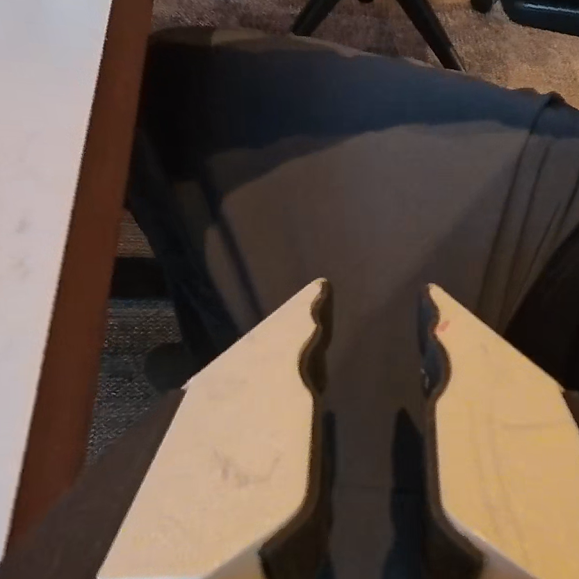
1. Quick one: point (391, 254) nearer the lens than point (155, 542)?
no
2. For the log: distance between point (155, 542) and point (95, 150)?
roughly 11.7 centimeters
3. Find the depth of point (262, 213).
roughly 25.5 centimeters
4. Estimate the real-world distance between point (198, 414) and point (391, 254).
roughly 16.9 centimeters
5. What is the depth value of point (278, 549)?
roughly 6.7 centimeters
